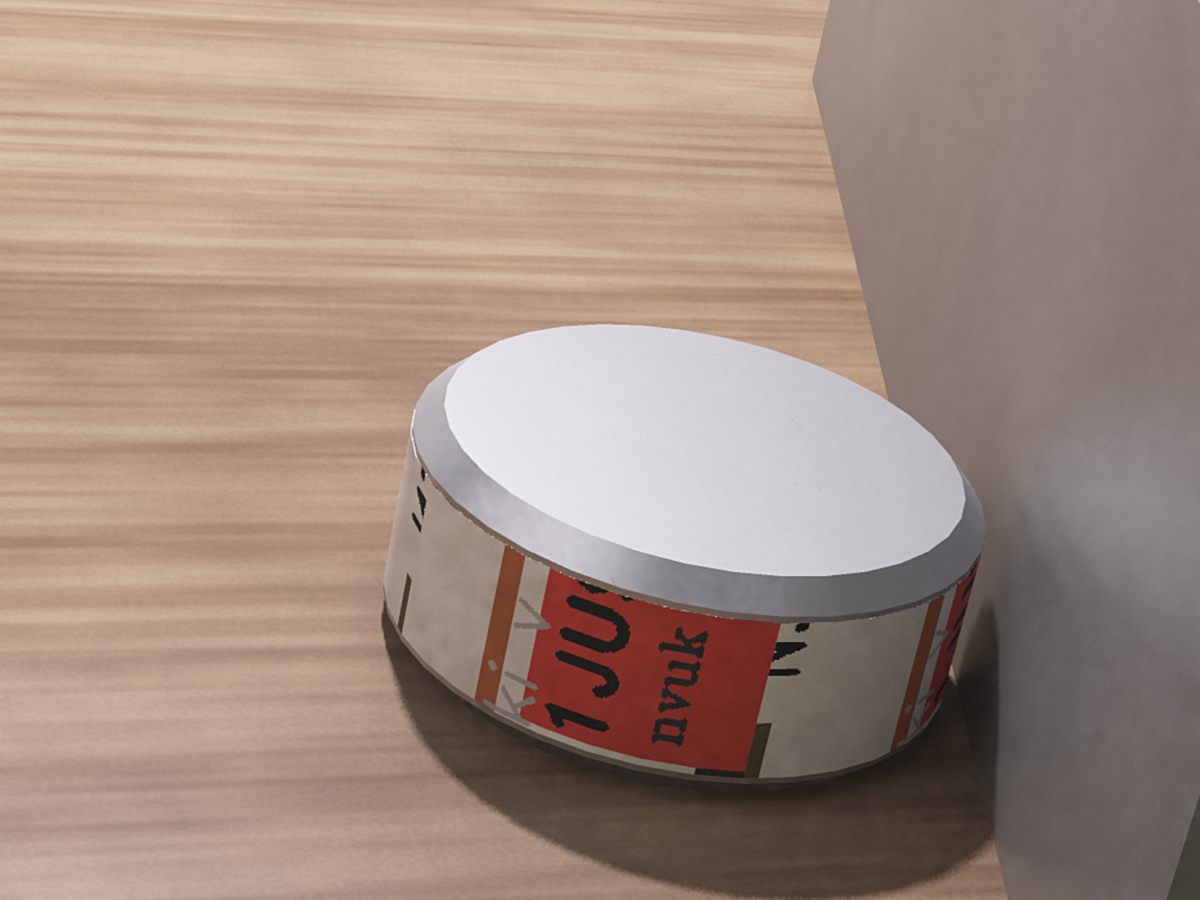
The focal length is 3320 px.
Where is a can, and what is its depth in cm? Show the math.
Position in the image: (681, 557)
Edges: (397, 507), (965, 610)
Apparent span = √((965 − 397)² + (610 − 507)²) = 577 px
True span ≈ 8.2 cm
Distance from the camera = focal length × true span / apparent span = 3320 × 8.2 / 577 = 47.2 cm
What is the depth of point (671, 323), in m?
0.605
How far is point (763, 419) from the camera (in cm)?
49.3
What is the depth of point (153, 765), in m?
0.443
